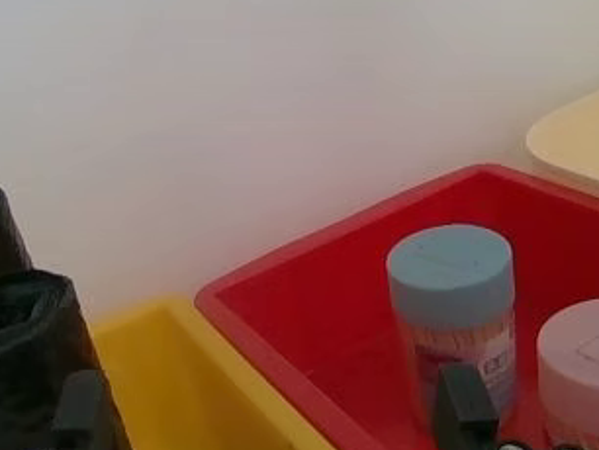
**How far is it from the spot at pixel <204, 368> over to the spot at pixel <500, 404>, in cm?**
13 cm.

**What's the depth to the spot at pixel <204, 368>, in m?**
0.33 m.

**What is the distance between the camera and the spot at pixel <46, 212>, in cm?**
35 cm.

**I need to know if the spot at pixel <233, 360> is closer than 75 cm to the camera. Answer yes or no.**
Yes.

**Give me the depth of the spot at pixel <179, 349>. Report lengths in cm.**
35 cm.

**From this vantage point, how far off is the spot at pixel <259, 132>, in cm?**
40 cm.

